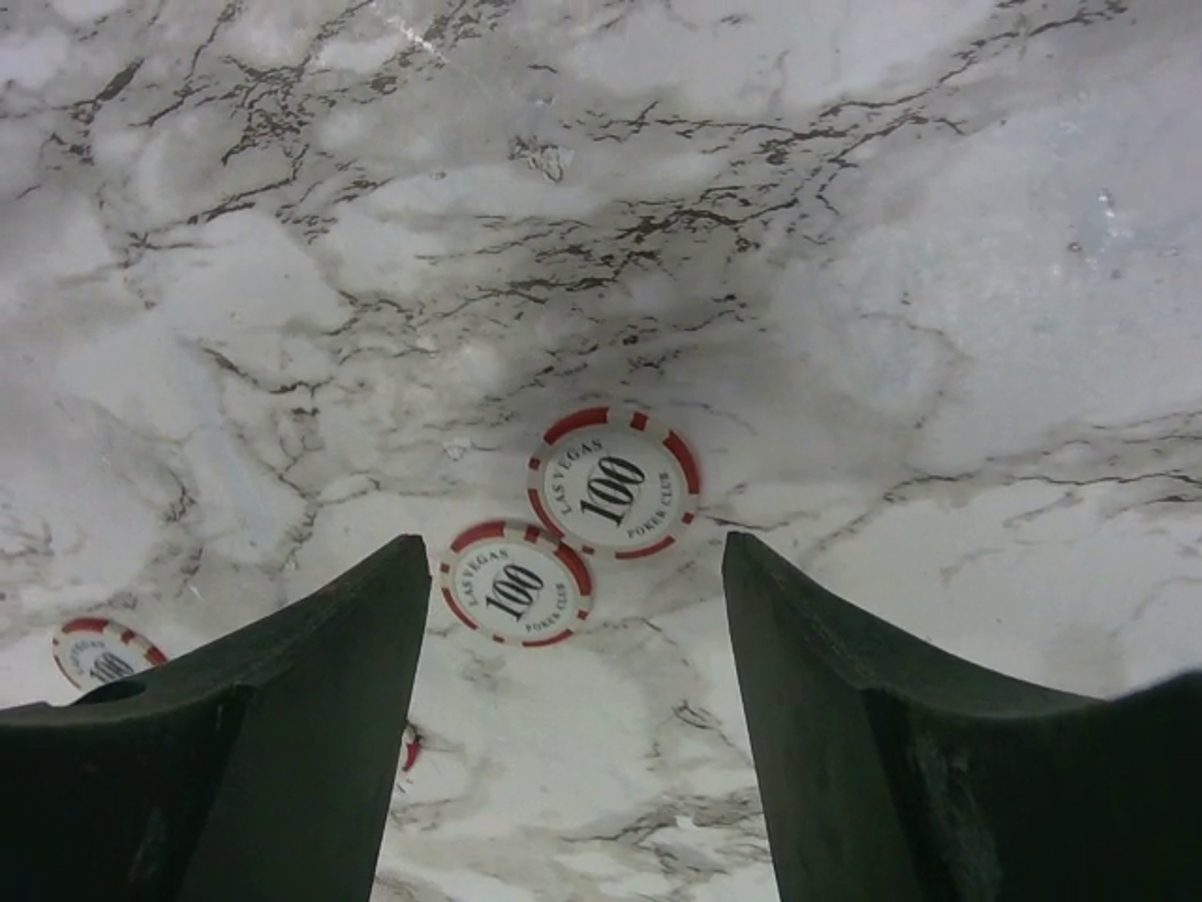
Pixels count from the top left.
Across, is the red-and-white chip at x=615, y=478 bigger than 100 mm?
nope
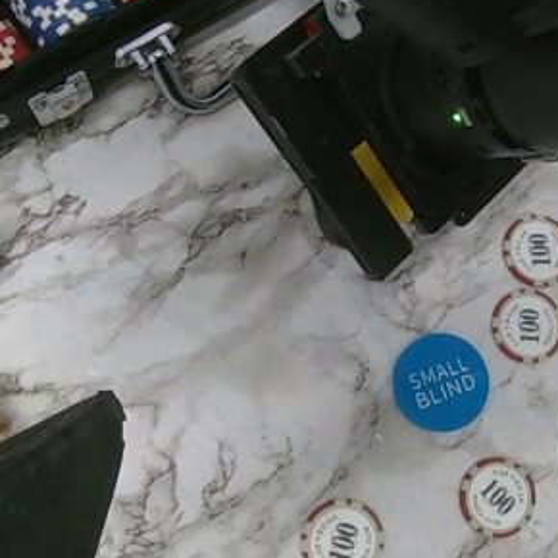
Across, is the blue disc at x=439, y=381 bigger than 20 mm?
yep
